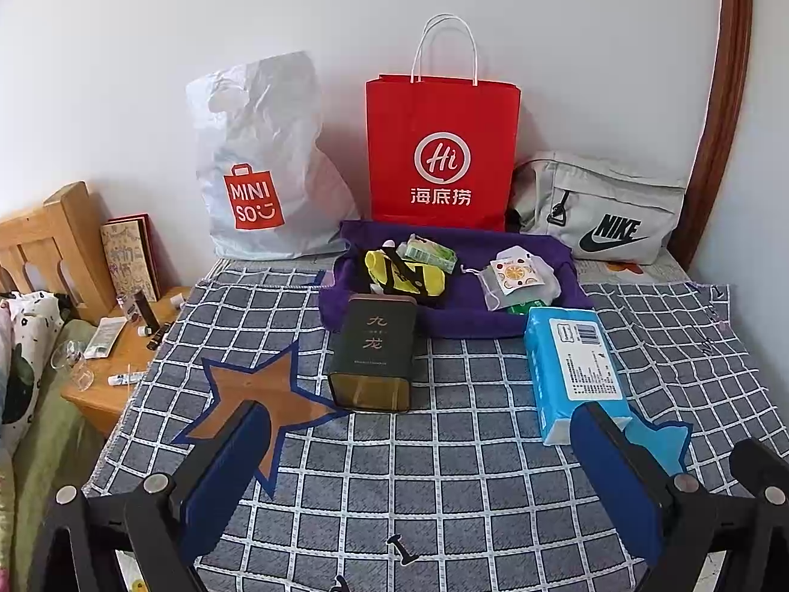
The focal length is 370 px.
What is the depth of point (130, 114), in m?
0.527
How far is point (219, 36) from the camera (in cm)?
46.5
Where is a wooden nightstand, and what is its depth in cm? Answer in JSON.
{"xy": [121, 358], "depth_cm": 60.0}
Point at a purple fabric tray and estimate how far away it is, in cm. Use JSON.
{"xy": [457, 319], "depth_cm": 44.7}
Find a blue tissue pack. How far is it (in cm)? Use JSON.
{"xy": [577, 370], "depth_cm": 35.6}
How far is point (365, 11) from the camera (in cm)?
47.1
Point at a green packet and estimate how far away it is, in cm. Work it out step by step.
Position in the image: (427, 251)
Edges: (401, 244), (455, 264)
Apparent size = sqrt((455 - 401)**2 + (264 - 244)**2) = 58 px
Actual size ~ 8.4 cm
Depth = focal length * actual size / apparent size = 370 * 8.4 / 58 = 53.6 cm
